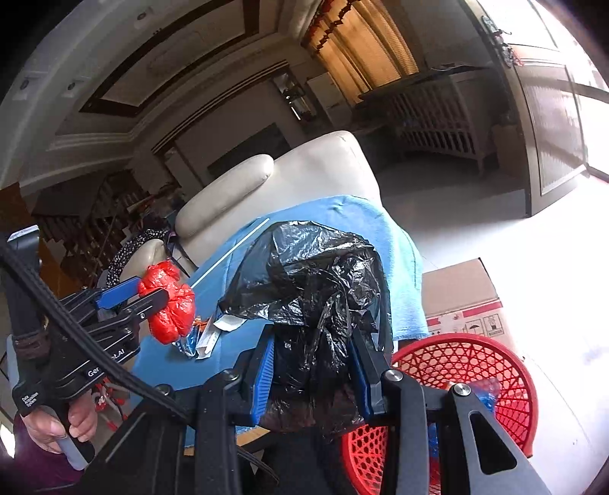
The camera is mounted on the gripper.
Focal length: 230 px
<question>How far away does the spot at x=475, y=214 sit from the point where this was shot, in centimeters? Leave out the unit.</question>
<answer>115.2</answer>
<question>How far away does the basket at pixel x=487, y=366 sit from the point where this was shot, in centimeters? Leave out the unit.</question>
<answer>22.4</answer>
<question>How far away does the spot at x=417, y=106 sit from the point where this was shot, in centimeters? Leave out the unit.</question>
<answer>149.9</answer>
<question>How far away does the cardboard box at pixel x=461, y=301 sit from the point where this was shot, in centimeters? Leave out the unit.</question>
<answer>41.6</answer>
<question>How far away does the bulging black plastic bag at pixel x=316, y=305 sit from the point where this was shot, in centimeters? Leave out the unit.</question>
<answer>10.4</answer>
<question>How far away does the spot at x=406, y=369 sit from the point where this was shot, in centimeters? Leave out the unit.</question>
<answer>28.8</answer>
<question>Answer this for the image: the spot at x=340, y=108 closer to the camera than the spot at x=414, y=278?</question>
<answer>no</answer>
